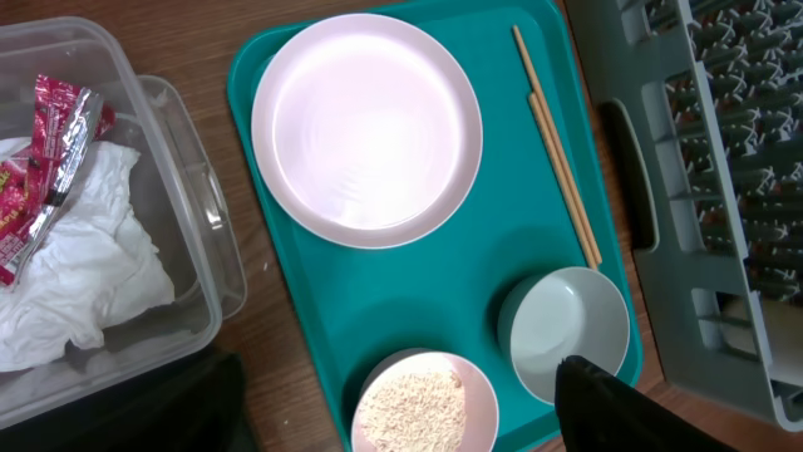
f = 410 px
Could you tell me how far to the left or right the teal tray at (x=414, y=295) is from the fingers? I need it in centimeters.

1.1 cm right

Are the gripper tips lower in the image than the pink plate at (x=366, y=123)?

yes

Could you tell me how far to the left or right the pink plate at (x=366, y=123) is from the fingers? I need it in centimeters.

3.0 cm left

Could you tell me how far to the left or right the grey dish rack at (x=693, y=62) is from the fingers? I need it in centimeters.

22.1 cm right

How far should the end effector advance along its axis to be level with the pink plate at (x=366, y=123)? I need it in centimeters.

27.5 cm

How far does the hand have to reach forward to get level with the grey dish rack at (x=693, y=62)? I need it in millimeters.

260 mm

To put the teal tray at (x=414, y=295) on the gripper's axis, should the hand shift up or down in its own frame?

down

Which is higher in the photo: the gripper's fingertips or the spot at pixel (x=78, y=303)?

the spot at pixel (x=78, y=303)

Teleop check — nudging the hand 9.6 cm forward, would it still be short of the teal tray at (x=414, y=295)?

yes

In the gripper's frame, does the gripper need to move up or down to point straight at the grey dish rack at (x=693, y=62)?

up

